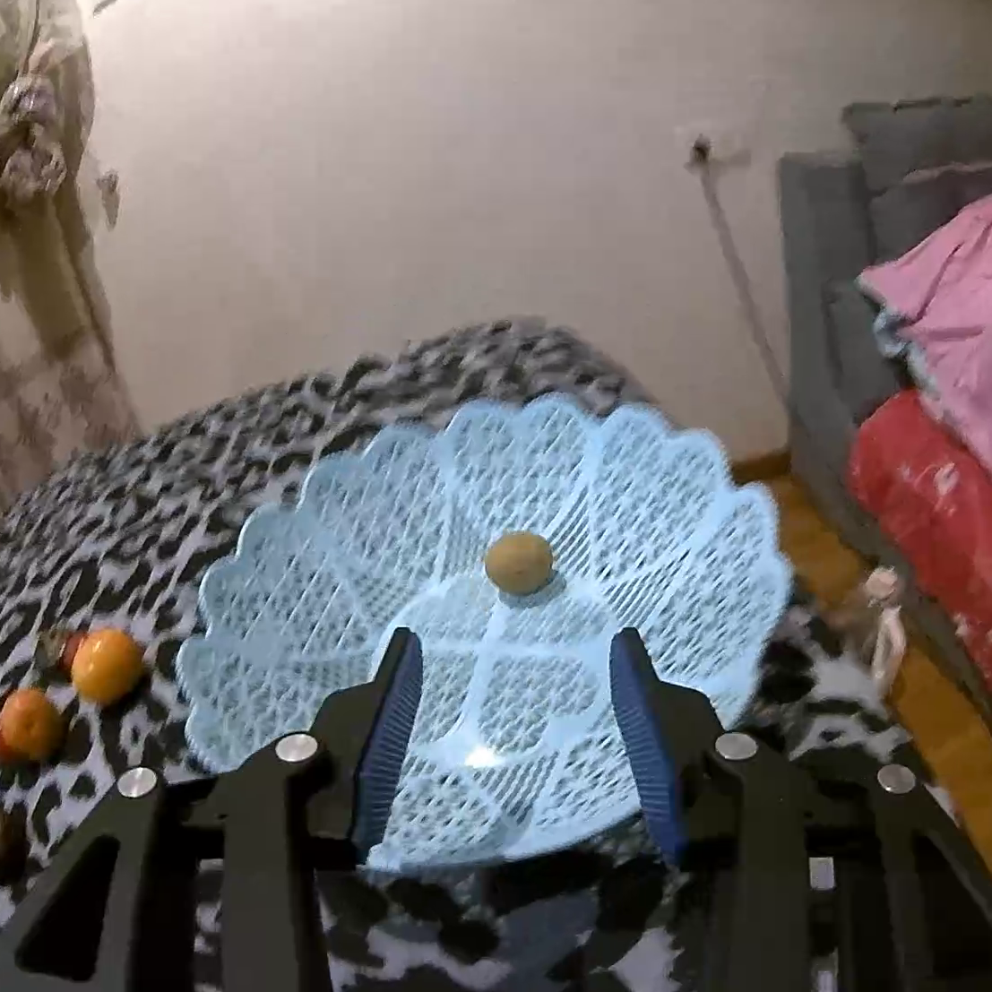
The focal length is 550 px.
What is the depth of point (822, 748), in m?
0.149
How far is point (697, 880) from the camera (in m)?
0.126
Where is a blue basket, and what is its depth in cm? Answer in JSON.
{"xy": [303, 565], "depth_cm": 23.8}
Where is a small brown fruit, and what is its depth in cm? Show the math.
Pixel: (518, 562)
Endpoints: (484, 568), (553, 561)
Size in pixels = √((553 - 484)² + (568 - 561)²) = 69 px
Real size ≈ 2.9 cm
Distance from the camera = focal length × real size / size in pixels = 550 × 2.9 / 69 = 23.1 cm
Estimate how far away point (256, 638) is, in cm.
20.1
